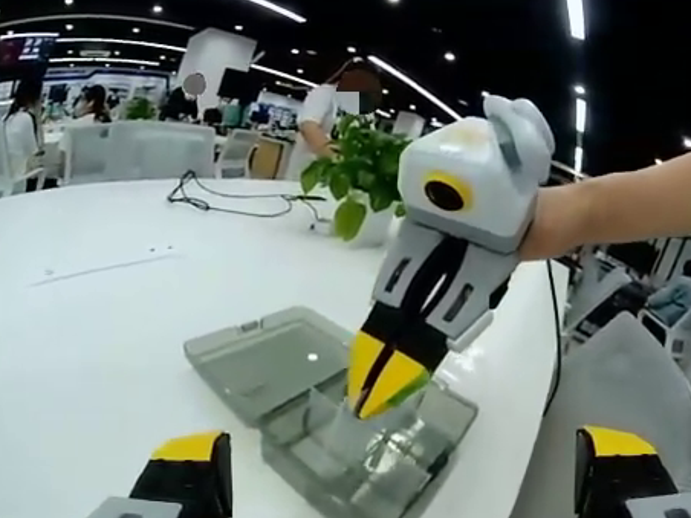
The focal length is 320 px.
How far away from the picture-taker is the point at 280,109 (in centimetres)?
510.8

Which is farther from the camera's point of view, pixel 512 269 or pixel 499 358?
pixel 499 358

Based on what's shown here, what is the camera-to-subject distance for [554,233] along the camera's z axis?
190mm

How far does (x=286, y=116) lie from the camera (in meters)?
5.157

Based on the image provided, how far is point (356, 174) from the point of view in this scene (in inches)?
27.49

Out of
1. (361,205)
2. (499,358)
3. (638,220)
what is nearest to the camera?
(638,220)

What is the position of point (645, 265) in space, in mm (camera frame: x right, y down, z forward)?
(3034, -38, 2233)

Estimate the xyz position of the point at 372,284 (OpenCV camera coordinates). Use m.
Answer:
(0.048, 0.047, 0.579)

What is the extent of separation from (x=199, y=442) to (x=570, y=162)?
5883mm

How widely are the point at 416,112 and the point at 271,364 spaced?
5.939 metres

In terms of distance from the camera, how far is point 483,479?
22.3 cm

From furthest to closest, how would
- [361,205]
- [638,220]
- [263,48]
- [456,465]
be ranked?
[263,48]
[361,205]
[456,465]
[638,220]

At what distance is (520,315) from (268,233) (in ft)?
1.932

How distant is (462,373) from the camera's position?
381 mm

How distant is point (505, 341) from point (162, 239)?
25.47 inches

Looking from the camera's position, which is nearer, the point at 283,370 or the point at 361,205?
the point at 283,370

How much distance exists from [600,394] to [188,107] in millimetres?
4347

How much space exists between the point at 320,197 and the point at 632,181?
1.032 m

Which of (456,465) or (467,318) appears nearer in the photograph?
(467,318)

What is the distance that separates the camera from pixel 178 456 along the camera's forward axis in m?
0.070

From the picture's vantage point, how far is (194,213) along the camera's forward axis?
711 millimetres

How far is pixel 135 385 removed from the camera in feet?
0.775

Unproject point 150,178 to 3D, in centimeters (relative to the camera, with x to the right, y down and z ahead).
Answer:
(-72.2, -30.8, 100.1)
